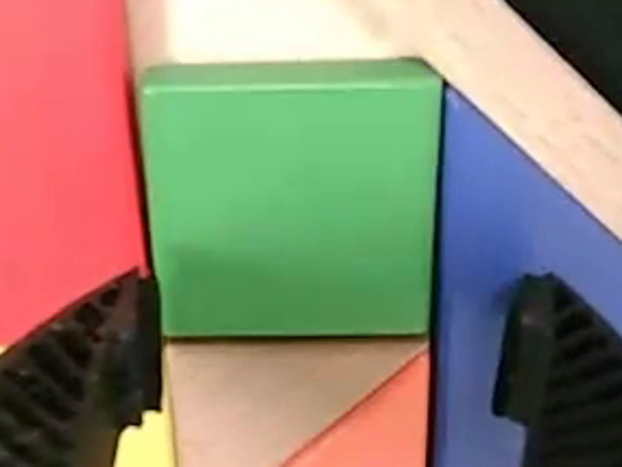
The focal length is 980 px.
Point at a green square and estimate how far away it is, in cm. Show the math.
Position in the image: (286, 171)
Edges: (150, 200), (436, 196)
Span in pixels = √((436 − 150)² + (200 − 196)²) = 286 px
Actual span ≈ 3.5 cm
Depth = focal length × actual span ÷ span in pixels = 980 × 3.5 ÷ 286 = 12.0 cm
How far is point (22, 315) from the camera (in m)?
0.133
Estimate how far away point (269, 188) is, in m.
0.120
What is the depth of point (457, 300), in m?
0.130
